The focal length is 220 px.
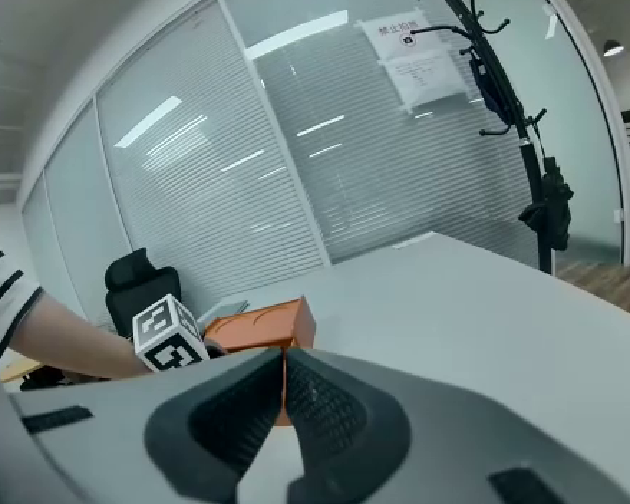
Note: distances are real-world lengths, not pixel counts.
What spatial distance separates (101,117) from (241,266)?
4.716 ft

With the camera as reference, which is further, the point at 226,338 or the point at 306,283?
the point at 306,283

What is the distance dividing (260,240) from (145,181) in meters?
0.760

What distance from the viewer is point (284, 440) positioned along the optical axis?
0.758 ft

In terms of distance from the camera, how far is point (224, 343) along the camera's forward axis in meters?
0.392

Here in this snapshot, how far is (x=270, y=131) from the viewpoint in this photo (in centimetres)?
84.1

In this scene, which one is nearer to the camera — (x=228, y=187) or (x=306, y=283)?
(x=306, y=283)

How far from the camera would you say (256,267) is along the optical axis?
0.987 meters

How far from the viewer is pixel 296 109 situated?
0.823 meters

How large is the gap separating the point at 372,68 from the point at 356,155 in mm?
406

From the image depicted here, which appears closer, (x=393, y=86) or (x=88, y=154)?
(x=393, y=86)

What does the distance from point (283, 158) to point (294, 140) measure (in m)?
0.096

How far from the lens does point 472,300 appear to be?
0.365m

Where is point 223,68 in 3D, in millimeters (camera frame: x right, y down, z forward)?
(-417, -888, 780)

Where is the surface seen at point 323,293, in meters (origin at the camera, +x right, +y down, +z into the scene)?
(0.028, 0.130, 0.679)

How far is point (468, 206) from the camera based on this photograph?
853mm

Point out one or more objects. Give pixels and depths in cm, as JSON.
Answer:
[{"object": "box", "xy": [260, 328], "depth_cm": 41.8}]

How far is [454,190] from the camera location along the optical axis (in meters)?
0.845
